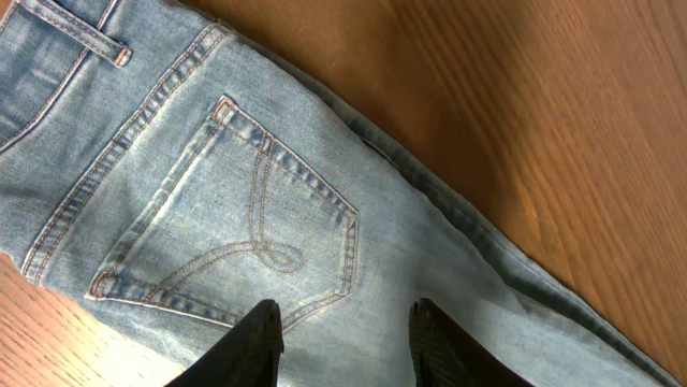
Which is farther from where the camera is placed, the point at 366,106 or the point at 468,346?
the point at 366,106

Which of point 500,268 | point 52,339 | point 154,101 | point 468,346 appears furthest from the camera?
point 500,268

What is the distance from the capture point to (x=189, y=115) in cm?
19.9

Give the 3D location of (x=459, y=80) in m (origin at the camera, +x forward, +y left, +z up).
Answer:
(0.275, -0.090, 0.090)

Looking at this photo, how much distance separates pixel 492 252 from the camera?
0.966ft

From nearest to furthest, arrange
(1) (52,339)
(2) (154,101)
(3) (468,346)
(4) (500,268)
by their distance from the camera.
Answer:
(3) (468,346)
(2) (154,101)
(1) (52,339)
(4) (500,268)

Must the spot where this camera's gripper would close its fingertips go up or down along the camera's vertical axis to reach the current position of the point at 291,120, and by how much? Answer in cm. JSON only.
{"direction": "up", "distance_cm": 7.7}

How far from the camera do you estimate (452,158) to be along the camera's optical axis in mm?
281

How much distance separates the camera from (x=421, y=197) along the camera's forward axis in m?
0.237

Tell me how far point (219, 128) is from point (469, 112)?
191mm

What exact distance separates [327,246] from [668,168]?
13.25 inches

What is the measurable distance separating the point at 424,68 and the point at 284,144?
5.09 inches

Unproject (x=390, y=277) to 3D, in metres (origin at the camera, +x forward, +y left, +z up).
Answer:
(0.265, -0.033, -0.064)

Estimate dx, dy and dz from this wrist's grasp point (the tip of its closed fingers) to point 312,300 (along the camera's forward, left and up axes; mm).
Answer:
(156, 23, -43)

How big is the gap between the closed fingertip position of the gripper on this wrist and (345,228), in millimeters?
148

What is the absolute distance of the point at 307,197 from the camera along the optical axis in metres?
0.228

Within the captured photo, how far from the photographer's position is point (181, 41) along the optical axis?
19.0cm

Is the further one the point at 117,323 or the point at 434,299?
the point at 434,299

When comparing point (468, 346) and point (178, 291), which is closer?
point (468, 346)

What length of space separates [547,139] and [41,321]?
408 millimetres

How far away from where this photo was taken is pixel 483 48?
276 mm

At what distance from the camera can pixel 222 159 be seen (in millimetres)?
207

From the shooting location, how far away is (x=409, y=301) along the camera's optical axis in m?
0.276

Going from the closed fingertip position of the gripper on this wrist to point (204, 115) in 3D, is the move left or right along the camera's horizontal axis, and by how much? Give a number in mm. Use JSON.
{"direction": "left", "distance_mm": 81}

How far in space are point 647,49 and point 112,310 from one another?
1.523 ft

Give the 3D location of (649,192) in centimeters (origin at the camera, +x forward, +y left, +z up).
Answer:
(32.7, -28.8, 0.1)

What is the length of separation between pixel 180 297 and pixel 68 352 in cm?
10.2
